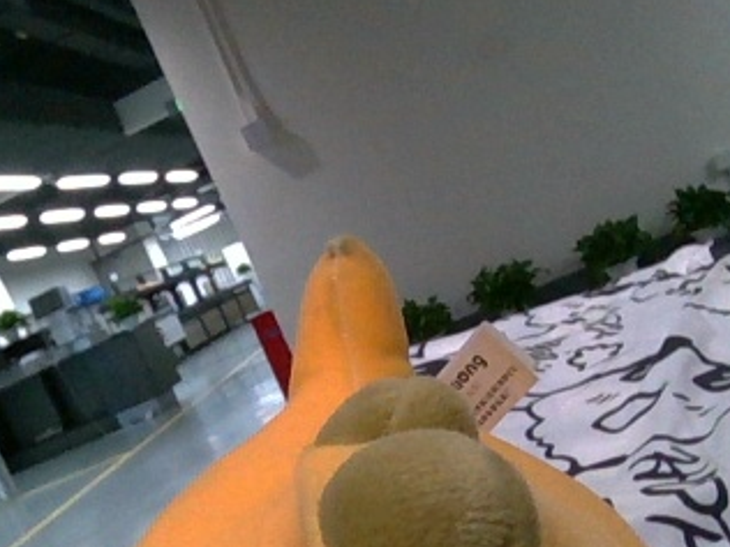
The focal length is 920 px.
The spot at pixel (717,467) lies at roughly 63.9 cm from the camera.
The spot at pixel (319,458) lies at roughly 10.1 cm from the camera.
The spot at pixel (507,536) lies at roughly 7.9 cm from the camera.
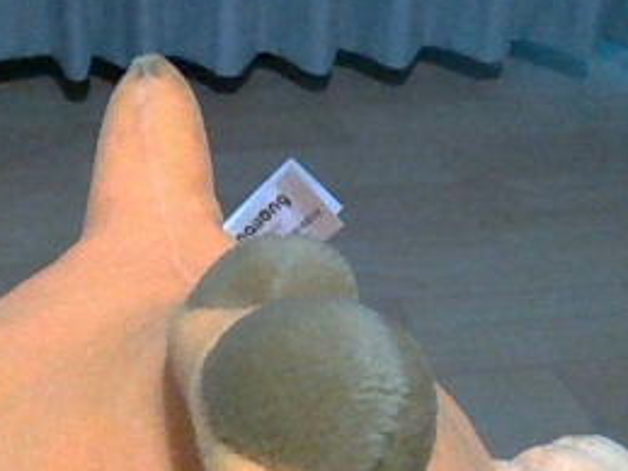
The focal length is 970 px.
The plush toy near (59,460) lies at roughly 12.5 cm from the camera.
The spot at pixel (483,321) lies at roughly 100.7 cm from the camera.
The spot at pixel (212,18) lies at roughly 147.4 cm from the camera.
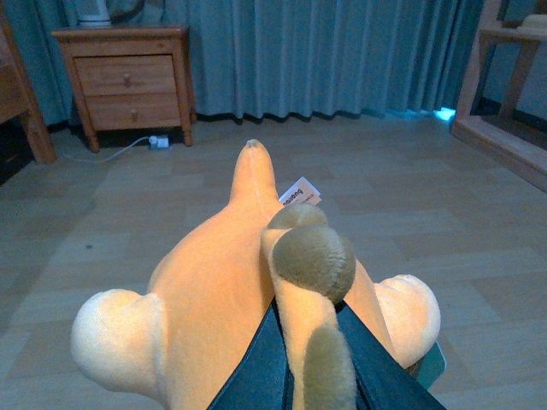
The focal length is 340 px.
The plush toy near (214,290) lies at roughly 13.0 cm from the camera.
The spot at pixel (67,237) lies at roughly 99.9 cm from the camera.
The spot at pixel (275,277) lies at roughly 8.1 cm from the camera.
